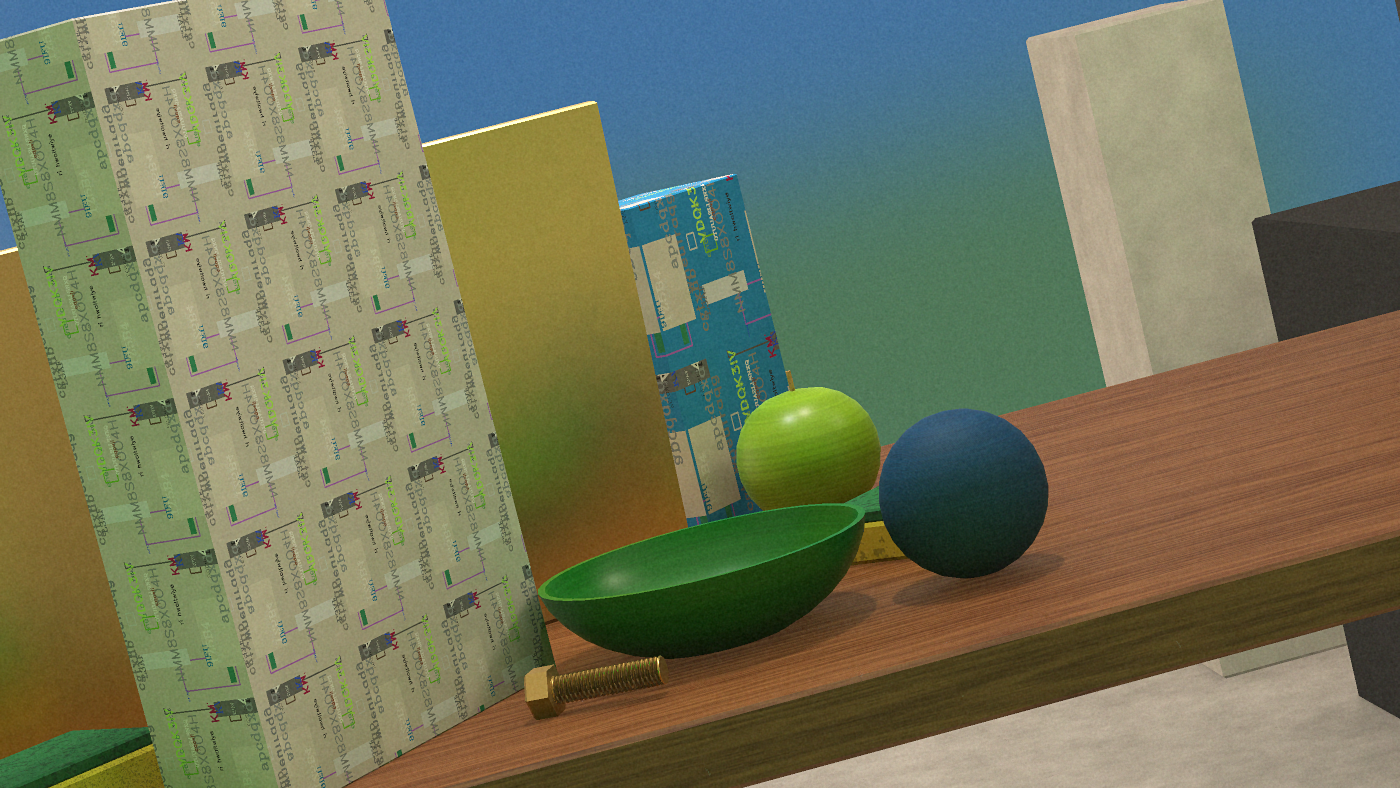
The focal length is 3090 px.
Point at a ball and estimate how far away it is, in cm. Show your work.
Position in the image: (963, 493)
Edge pixels: (963, 408), (963, 578)
Size in the image = 578 - 408 = 170 px
True size ≈ 7.0 cm
Distance = focal length · true size / size in the image = 3090 · 7.0 / 170 = 127.2 cm
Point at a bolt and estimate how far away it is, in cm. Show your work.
Position in the image: (588, 684)
Edge pixels: (525, 695), (667, 670)
Size in the image = √((667 - 525)² + (695 - 670)²) = 144 px
True size ≈ 5.8 cm
Distance = focal length · true size / size in the image = 3090 · 5.8 / 144 = 124.5 cm
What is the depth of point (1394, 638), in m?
3.218
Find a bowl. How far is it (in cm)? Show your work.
Position in the image: (711, 600)
Edge pixels: (562, 624), (857, 551)
Size in the image = √((857 - 562)² + (624 - 551)²) = 304 px
True size ≈ 12.5 cm
Distance = focal length · true size / size in the image = 3090 · 12.5 / 304 = 127.1 cm
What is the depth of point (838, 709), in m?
1.161
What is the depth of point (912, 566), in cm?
135.4
